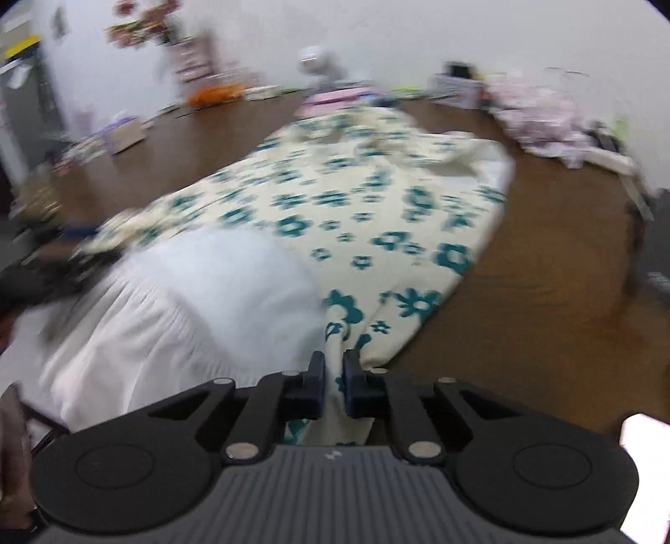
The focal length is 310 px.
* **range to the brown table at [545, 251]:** 23.0 centimetres.
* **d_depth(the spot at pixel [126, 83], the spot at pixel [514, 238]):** 80.0 centimetres.
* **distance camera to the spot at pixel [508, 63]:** 45.6 centimetres.
